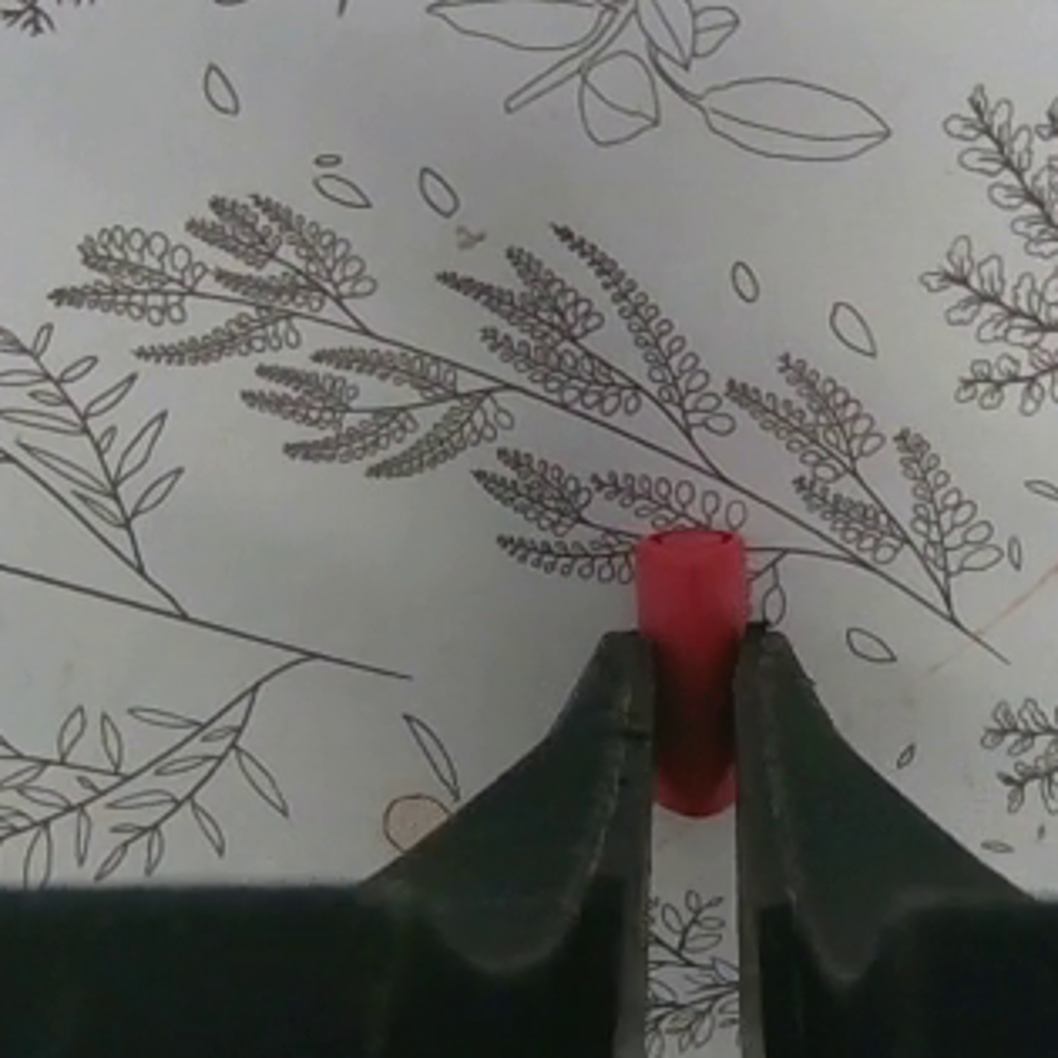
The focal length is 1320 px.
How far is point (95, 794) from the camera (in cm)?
15.3
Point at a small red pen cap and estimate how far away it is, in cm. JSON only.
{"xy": [693, 579], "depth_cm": 14.4}
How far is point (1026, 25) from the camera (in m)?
0.14
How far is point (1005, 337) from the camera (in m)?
0.15
